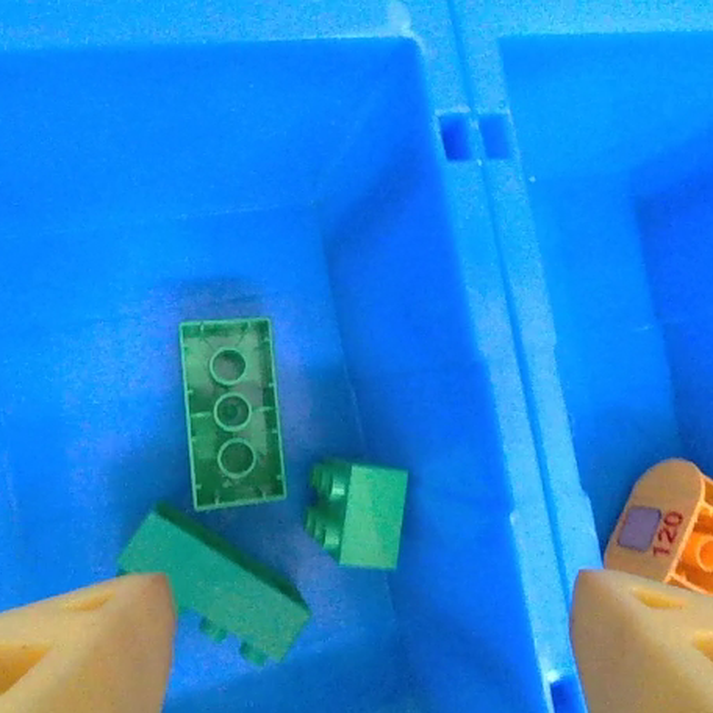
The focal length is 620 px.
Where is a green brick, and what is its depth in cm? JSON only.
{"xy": [355, 519], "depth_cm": 19.9}
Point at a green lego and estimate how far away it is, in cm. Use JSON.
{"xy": [240, 598], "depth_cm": 20.0}
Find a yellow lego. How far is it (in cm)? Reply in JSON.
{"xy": [685, 532], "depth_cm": 23.5}
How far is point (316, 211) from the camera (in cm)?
24.6
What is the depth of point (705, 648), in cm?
6.8
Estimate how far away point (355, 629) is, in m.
0.24
